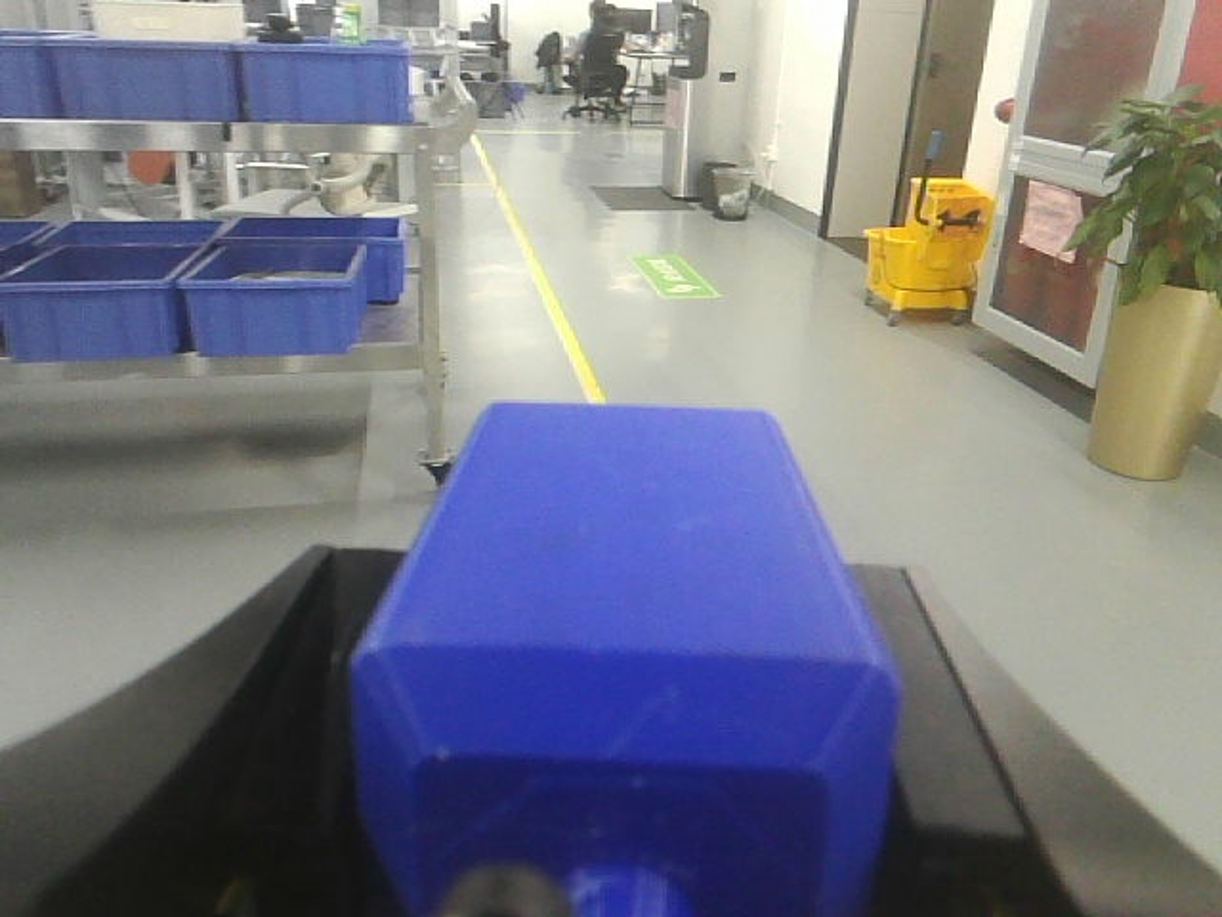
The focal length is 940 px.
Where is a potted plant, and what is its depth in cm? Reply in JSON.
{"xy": [1161, 287], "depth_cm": 224.6}
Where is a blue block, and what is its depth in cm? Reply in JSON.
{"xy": [621, 612], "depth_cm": 7.8}
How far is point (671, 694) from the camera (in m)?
0.071
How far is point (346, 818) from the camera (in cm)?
8.6
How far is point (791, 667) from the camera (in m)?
0.071
